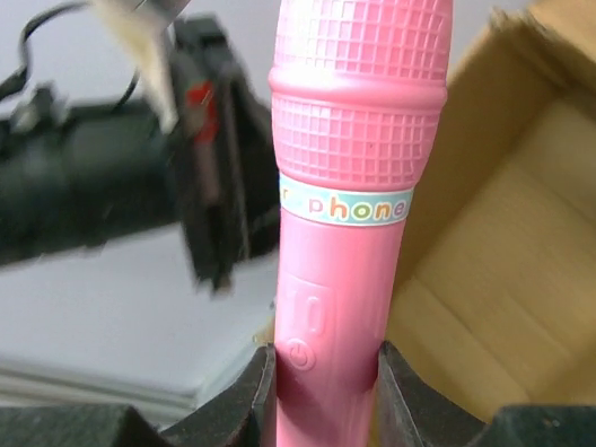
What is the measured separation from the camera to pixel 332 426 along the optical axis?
0.147 m

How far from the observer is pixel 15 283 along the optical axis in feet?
1.749

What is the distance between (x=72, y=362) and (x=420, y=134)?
623mm

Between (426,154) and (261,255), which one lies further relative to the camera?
(261,255)

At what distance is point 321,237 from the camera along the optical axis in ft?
0.418

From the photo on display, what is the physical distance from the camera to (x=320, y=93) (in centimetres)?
11.2

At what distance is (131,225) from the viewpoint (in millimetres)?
206

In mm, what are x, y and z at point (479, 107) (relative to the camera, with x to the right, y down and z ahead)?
(115, -74, 303)

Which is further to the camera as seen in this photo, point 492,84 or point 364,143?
point 492,84

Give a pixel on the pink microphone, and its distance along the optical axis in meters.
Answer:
[353,124], 0.113 meters

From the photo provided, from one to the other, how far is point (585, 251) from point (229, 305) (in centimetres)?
42.6

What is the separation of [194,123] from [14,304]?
475 millimetres

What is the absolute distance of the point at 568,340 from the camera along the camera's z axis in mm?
330

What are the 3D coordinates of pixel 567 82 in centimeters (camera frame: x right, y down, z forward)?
(17.9, -9.4, 31.2)

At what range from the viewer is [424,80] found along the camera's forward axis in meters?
0.112

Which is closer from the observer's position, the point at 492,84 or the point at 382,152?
the point at 382,152

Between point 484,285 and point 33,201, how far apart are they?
31.8 centimetres

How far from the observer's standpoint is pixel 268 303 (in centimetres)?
64.0

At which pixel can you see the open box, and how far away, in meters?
(573,215), 0.319 meters
